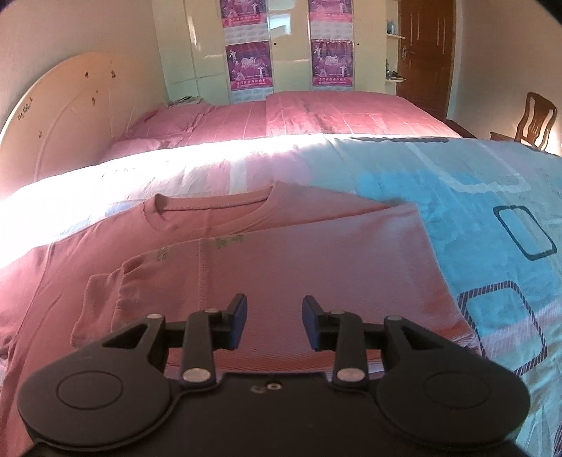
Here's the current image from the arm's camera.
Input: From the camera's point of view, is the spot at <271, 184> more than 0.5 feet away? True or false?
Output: true
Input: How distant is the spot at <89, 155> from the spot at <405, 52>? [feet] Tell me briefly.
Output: Straight line: 9.9 feet.
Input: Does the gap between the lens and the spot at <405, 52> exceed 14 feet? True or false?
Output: false
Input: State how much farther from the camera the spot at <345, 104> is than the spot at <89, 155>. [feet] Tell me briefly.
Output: I'd say 1.1 feet.
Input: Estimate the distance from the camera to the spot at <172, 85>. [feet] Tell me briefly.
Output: About 6.3 feet from the camera.
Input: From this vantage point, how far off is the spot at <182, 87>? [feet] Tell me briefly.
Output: It's 6.3 feet away.
